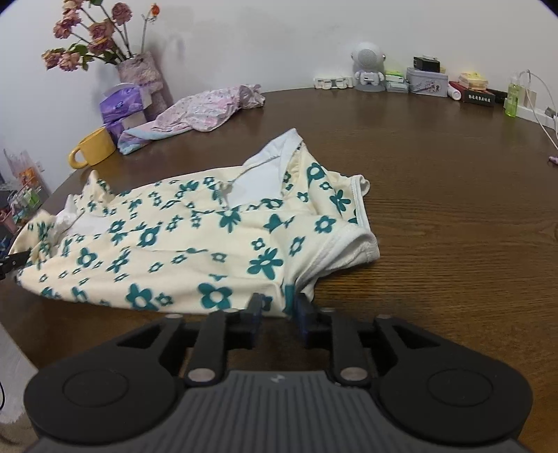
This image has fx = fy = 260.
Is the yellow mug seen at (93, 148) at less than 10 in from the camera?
no

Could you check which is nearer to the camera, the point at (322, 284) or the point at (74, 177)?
the point at (322, 284)

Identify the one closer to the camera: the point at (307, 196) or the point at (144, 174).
the point at (307, 196)

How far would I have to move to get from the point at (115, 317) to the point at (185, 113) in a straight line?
19.8 in

